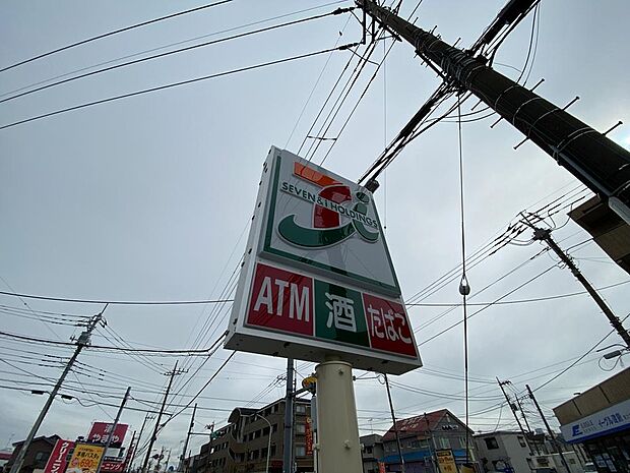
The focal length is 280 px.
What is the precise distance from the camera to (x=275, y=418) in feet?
98.6

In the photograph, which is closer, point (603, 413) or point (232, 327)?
point (232, 327)

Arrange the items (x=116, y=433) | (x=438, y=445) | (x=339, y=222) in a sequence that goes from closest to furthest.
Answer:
(x=339, y=222) → (x=438, y=445) → (x=116, y=433)

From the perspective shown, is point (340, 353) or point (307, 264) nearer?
point (340, 353)

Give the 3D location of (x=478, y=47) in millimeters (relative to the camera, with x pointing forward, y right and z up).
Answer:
(3678, 2141, 2481)

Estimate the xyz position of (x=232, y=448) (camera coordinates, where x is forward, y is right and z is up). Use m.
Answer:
(36.81, -10.88, -27.78)

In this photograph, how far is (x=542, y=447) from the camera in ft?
124

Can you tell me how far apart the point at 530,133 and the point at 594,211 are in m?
5.90

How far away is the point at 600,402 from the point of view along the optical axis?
10.7 m

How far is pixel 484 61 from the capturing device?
3584 millimetres

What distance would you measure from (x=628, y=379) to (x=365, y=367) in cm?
1291

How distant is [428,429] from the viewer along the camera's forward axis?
106 feet

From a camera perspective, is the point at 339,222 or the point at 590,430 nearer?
the point at 339,222

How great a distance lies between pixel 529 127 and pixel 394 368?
2657 mm

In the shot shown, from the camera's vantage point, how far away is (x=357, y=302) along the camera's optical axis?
2.67 m

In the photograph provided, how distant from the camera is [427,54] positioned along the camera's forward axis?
448cm

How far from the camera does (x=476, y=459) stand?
32.6m

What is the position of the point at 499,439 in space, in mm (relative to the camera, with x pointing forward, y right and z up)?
(33031, 21747, -23964)

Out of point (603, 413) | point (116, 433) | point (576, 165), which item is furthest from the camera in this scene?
point (116, 433)

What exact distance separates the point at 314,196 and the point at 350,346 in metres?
1.89

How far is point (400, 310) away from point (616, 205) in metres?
1.90

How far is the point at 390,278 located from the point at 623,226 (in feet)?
23.3

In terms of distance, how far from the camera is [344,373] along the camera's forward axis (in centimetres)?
213
